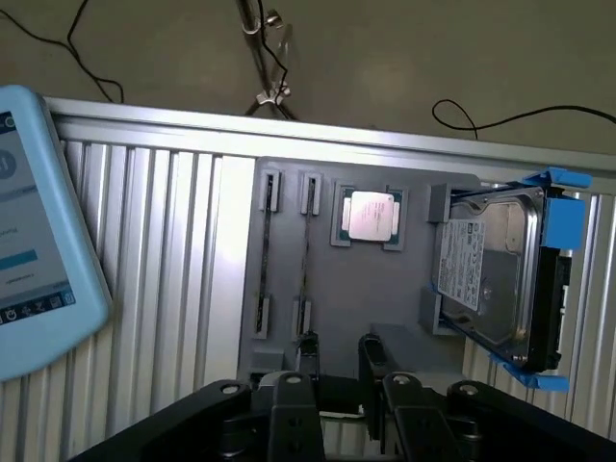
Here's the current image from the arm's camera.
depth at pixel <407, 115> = 121 cm
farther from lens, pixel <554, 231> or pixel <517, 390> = Pixel <517, 390>
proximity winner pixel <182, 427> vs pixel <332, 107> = Pixel <182, 427>
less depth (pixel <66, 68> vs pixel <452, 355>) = Pixel <452, 355>
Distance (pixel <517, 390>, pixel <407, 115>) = 101 cm
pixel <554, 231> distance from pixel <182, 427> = 20 cm
